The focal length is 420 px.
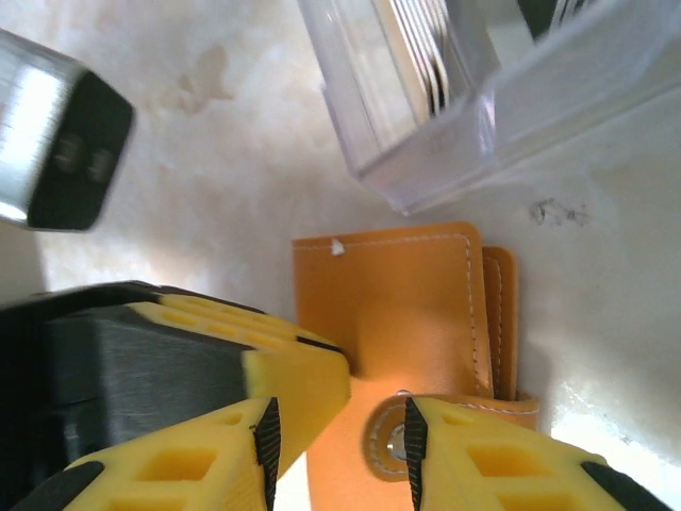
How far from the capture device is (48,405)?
0.097 metres

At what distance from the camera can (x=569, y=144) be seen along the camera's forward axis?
4.10 inches

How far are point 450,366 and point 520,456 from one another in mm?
44

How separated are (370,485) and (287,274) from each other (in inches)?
3.27

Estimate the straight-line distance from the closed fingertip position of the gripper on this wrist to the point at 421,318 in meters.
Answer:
0.038

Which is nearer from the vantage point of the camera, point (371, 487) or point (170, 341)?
point (170, 341)

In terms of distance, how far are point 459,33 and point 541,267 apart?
0.069 m

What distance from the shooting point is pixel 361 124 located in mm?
142

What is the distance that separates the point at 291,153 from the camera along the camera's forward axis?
164 mm

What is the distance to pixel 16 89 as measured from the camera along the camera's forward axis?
0.097 meters

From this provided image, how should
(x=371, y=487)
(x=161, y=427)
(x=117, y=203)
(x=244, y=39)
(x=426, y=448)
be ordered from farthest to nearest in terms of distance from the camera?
(x=117, y=203) > (x=244, y=39) > (x=371, y=487) > (x=161, y=427) > (x=426, y=448)

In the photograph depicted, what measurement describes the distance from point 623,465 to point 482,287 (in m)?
0.057

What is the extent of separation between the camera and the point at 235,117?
0.182 metres

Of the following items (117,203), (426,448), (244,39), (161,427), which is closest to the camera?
(426,448)

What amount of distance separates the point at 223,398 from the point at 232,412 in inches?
0.71

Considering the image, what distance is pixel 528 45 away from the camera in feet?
0.349

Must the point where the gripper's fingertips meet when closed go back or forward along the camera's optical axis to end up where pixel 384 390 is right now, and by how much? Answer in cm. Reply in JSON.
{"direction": "forward", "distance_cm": 3.5}

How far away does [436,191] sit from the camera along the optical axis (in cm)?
12.6

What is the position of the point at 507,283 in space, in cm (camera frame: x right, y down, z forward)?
(4.5, 0.6, 11.4)

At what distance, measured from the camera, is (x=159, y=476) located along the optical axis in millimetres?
69

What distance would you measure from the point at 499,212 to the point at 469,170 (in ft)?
0.047

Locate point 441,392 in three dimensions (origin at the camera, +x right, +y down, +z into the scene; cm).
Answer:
(2.8, 3.7, 11.5)

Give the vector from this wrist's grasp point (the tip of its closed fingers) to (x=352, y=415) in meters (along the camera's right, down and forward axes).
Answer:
(0.003, 0.016, 0.044)

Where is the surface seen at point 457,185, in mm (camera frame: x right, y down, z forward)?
(34, -22, 123)

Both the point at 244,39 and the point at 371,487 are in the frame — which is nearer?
the point at 371,487

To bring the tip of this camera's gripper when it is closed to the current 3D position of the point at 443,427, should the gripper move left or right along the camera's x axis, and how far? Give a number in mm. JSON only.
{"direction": "right", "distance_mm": 18}
